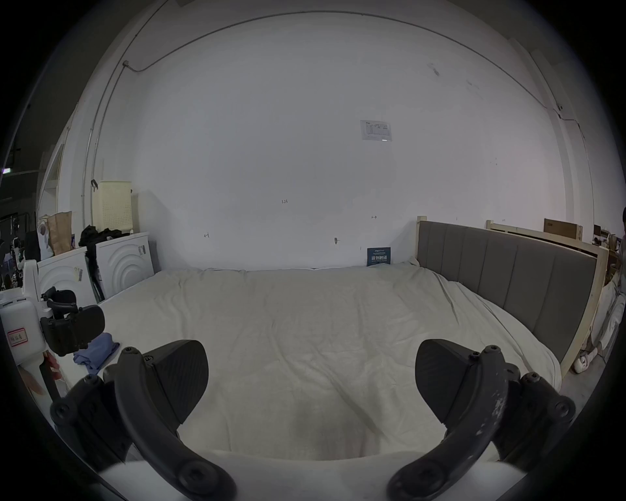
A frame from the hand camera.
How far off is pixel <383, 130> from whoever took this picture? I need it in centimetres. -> approximately 108.3 cm
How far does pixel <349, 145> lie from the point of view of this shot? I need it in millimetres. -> approximately 1122 mm
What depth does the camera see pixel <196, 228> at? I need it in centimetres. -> approximately 126.9 cm
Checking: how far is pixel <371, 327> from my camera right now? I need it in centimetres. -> approximately 54.1 cm
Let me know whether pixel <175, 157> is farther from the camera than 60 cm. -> yes
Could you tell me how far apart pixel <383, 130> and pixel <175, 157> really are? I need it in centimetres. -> approximately 167.6 cm
